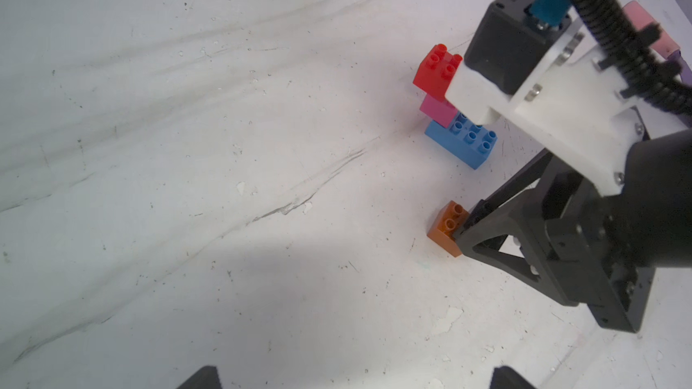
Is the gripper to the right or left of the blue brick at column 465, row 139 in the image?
left
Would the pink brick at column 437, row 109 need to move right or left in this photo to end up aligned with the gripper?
left
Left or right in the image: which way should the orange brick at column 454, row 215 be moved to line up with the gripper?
left
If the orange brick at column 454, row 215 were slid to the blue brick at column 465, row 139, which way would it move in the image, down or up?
up
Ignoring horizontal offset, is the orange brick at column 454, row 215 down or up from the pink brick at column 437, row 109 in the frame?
down
